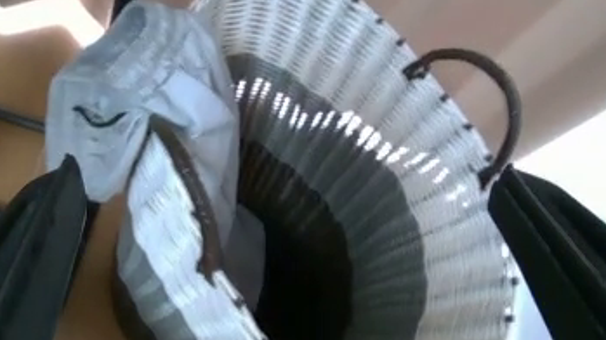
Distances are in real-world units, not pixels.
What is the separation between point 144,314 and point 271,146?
30.6 cm

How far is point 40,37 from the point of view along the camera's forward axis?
87.0 centimetres

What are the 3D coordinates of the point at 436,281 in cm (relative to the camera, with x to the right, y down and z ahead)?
(14.6, 12.4, 63.0)

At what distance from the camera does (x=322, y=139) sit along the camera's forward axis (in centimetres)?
76.5

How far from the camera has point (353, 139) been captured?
0.72 metres

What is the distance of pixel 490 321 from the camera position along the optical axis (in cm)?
53.2

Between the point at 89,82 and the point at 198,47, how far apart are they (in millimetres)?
90

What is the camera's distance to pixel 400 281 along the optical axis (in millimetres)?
688

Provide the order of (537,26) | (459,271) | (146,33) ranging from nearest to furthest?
(146,33)
(459,271)
(537,26)

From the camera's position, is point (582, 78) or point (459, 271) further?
point (582, 78)

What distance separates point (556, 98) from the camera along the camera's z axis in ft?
3.19

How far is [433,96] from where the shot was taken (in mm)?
599

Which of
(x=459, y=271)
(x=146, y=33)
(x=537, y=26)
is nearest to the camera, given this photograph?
(x=146, y=33)

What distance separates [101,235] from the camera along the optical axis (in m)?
0.81

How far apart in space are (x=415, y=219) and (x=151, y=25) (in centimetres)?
40.0

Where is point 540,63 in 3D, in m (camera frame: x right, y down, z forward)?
(0.355, -0.158, 0.894)

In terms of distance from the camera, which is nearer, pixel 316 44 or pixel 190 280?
pixel 190 280

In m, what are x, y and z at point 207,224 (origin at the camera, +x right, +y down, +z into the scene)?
(-0.069, 0.040, 0.402)

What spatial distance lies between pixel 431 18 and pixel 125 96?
20.97 inches

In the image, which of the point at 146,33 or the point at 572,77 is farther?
the point at 572,77

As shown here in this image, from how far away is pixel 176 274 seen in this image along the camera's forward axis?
0.49m

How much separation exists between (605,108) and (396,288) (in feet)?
1.65

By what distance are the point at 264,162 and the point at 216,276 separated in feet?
1.42
